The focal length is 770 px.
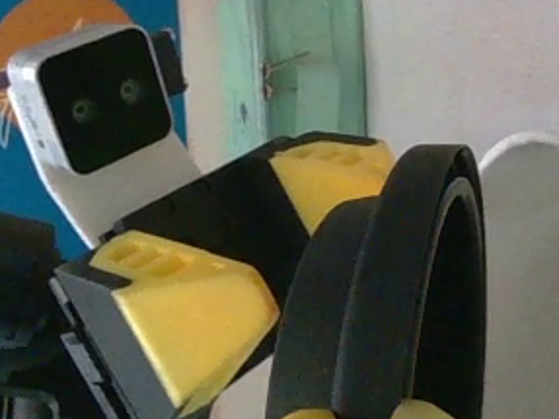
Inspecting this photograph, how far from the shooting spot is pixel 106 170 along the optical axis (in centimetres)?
26.6

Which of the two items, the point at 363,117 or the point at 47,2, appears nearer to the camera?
the point at 363,117

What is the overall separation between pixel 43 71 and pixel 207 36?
57.1 cm

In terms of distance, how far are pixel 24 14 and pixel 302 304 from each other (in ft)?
2.385

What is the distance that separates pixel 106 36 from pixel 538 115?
19.9 centimetres

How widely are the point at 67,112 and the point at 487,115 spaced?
0.760ft

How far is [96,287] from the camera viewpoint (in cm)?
21.3

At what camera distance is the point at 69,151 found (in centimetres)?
25.4

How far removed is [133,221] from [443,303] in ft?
0.433

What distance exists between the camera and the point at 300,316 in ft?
0.367

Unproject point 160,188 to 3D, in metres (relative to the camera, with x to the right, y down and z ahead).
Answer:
(-0.041, -0.008, 0.277)

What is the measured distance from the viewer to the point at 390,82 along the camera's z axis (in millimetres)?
549

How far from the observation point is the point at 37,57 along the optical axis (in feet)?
0.818

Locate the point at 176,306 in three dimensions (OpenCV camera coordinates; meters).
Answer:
(-0.026, 0.025, 0.199)

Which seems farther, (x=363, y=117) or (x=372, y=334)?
(x=363, y=117)

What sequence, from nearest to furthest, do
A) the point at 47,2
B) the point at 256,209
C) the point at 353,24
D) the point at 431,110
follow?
the point at 256,209 → the point at 431,110 → the point at 353,24 → the point at 47,2

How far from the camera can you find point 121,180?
0.269 m

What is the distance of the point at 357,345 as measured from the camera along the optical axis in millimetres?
94

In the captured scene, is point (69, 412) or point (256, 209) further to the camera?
point (69, 412)

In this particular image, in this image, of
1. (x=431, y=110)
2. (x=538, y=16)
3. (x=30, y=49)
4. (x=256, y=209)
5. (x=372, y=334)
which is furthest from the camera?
(x=431, y=110)

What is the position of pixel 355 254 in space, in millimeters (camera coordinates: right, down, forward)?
(12, 7, 115)

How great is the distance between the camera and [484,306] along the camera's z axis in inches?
6.34
